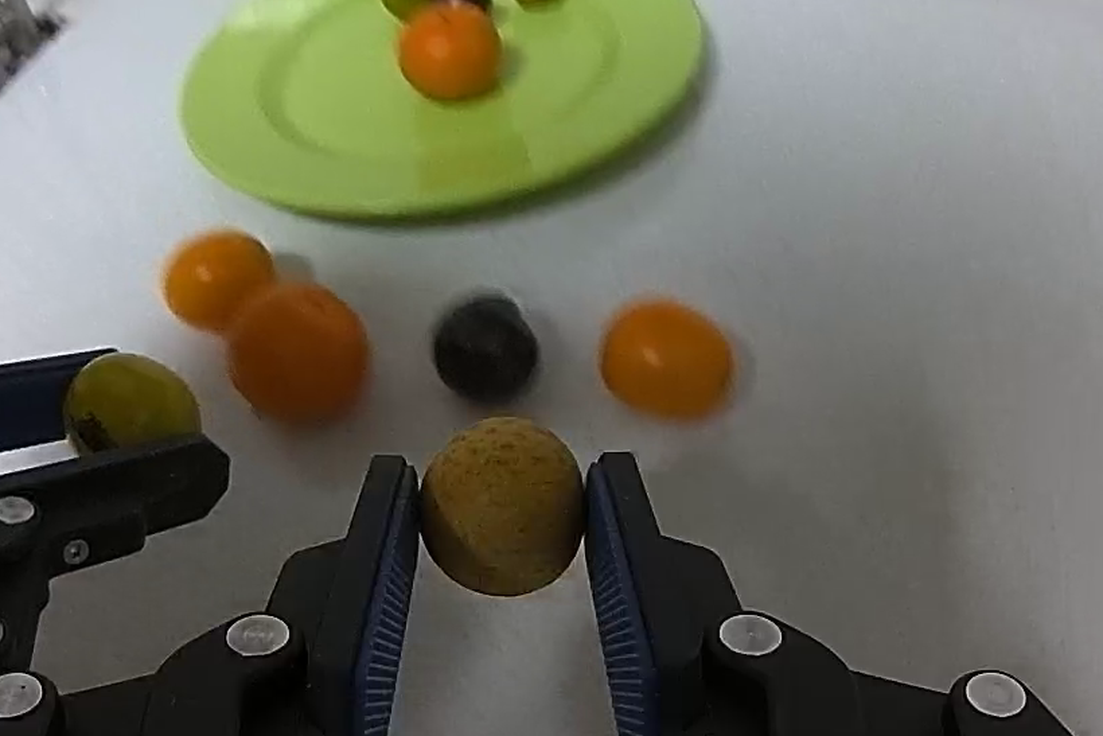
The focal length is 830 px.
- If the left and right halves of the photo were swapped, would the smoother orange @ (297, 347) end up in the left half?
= no
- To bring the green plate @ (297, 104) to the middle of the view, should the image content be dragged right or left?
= right
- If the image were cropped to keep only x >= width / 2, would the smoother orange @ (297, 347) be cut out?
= yes
